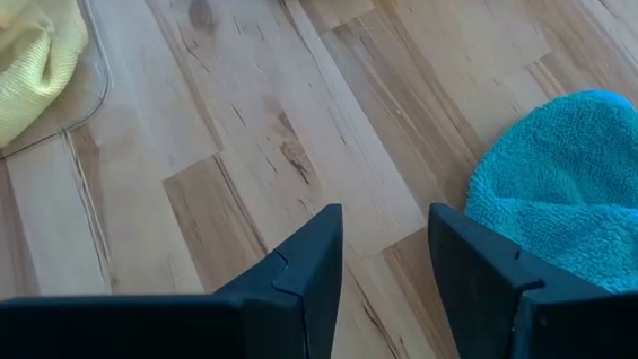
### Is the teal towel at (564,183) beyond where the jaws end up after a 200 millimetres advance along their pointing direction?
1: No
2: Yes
1: No

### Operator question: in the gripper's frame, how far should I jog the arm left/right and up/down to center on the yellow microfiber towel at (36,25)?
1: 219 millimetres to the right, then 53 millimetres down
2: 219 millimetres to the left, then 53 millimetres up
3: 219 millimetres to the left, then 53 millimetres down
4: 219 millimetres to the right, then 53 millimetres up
2: 219 millimetres to the left, then 53 millimetres up

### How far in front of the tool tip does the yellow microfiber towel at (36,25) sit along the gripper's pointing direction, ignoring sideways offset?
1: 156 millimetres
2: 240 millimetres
1: 156 millimetres

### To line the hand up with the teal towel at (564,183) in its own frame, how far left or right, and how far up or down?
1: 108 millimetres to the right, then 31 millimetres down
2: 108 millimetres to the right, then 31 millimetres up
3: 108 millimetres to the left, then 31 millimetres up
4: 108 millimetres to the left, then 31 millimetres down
1: 108 millimetres to the right, then 31 millimetres down

